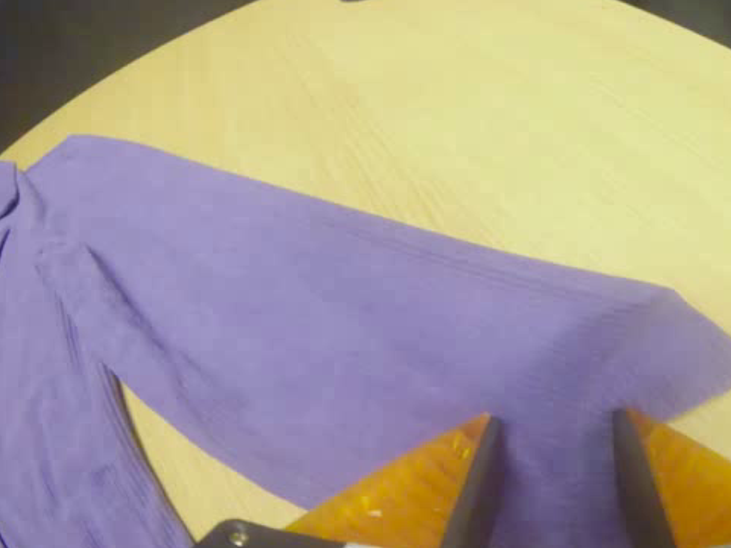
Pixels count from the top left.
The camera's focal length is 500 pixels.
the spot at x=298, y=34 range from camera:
36 cm
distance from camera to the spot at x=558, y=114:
21 cm
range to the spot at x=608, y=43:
24 cm
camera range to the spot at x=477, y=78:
25 cm
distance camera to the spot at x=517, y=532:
12 cm
